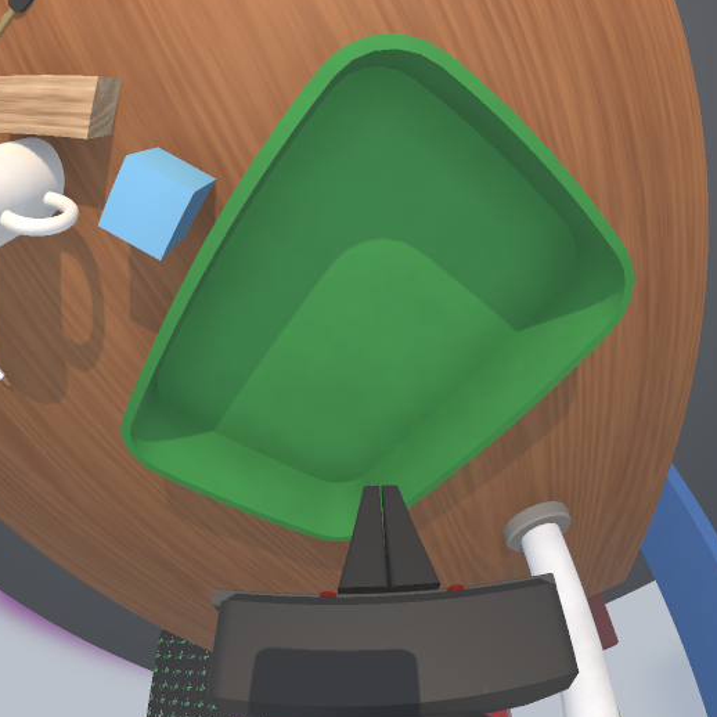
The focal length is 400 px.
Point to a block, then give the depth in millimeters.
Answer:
(155, 201), 183 millimeters

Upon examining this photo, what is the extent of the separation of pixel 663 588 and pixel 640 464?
7.568ft

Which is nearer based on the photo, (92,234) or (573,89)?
(573,89)

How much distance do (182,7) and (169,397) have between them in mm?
287

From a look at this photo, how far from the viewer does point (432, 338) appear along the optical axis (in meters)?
0.291

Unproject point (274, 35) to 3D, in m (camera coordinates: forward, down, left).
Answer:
(0.174, -0.184, 0.046)

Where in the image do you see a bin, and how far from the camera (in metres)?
[375, 296], 0.270 metres

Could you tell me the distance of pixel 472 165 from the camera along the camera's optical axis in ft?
0.730

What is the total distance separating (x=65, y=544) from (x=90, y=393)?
361 millimetres

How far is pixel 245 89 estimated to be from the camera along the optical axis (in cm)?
19.1

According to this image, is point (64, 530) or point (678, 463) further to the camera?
point (678, 463)

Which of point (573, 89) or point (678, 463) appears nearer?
point (573, 89)

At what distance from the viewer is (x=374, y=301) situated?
27.1cm

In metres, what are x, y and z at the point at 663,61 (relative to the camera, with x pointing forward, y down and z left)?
(0.174, -0.215, -0.221)

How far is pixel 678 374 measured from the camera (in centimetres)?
33.6

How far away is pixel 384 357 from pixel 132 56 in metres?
0.272

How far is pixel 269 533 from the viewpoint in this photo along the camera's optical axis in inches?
16.80

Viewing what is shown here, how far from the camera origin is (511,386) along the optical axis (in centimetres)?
27.0

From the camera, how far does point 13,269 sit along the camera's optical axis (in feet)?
0.756

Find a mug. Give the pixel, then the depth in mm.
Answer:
(8, 191), 150 mm
